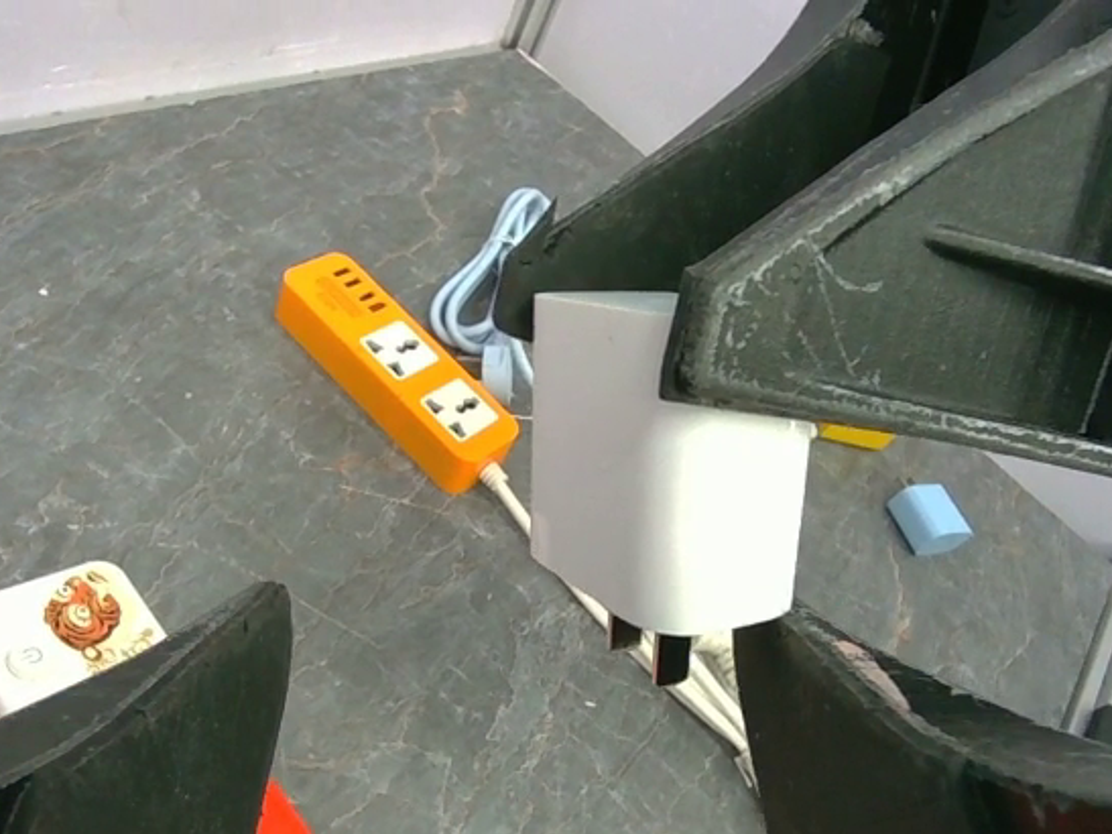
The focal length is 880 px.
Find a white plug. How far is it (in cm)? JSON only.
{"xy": [665, 479], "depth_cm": 10.8}
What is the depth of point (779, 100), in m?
0.15
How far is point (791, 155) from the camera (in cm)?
15.2
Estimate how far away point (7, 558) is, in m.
0.38
